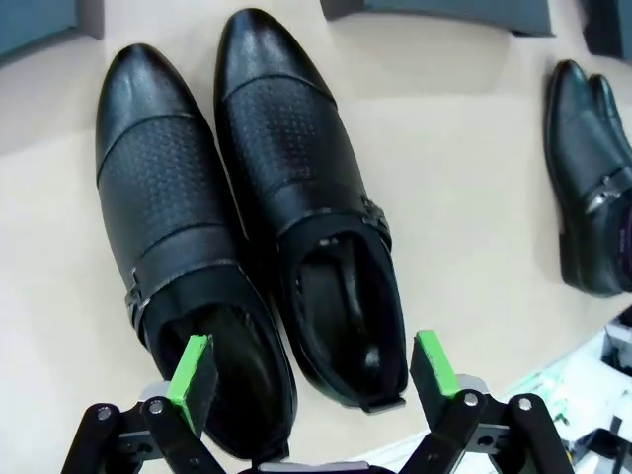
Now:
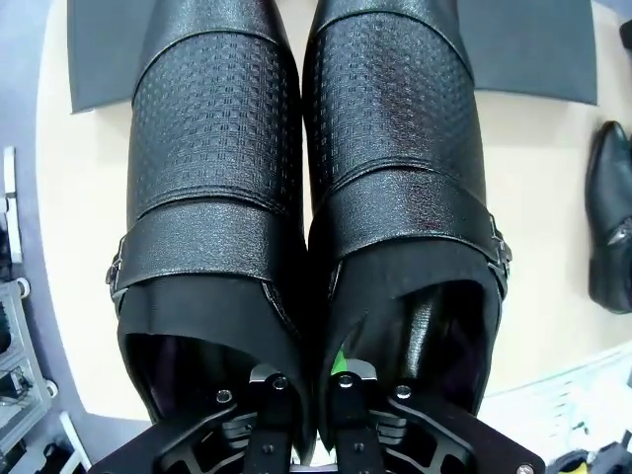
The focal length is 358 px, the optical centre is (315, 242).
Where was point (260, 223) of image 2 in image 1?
moved
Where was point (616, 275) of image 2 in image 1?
[599, 250]
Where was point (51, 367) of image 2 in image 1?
out of view
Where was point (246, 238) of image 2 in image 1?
moved
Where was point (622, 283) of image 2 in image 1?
[608, 260]
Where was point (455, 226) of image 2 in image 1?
moved
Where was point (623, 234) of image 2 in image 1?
[604, 198]
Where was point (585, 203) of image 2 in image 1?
[546, 164]
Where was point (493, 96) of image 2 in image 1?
[412, 30]
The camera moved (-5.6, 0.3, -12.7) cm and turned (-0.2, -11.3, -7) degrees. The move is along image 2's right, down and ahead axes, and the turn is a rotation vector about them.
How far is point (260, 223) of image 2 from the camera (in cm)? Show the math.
In image 1: it moved, so can't triangulate
Depth ≈ 10.8 cm
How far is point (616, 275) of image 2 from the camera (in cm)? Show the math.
In image 1: (599, 250)
Lens distortion: too large to triangulate
Depth ≈ 35.3 cm
